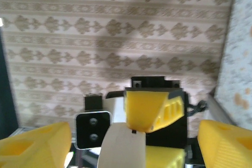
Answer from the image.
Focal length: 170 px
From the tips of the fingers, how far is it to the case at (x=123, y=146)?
0.013 meters
